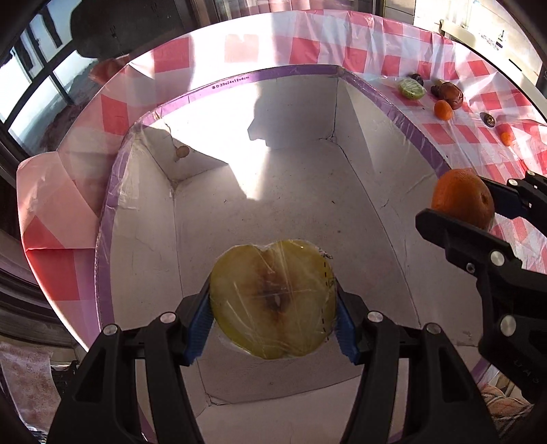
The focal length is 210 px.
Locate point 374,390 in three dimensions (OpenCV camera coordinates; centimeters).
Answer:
(2.9, 4.8, 4.1)

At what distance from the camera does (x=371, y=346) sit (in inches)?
2.48

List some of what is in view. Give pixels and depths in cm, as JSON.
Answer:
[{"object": "purple-rimmed white cardboard box", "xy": [359, 212], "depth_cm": 22.7}]

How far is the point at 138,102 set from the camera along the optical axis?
22.2cm

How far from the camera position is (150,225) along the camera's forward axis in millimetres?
192

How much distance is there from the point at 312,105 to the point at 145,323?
0.285 meters

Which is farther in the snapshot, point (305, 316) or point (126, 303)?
point (126, 303)

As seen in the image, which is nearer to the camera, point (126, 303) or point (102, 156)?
point (126, 303)

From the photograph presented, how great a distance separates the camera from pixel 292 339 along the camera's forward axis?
0.271 feet

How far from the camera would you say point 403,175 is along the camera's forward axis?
16.3cm

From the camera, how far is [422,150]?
12.9 centimetres

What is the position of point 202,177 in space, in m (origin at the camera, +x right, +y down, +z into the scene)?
(-0.096, -0.066, 0.272)

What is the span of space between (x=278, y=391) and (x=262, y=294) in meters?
0.148

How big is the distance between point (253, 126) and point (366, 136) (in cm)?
13.4

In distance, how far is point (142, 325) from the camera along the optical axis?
0.431 ft

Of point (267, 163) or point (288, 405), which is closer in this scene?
point (288, 405)

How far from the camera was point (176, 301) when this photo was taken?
0.646 feet

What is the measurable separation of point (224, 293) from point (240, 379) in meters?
0.146
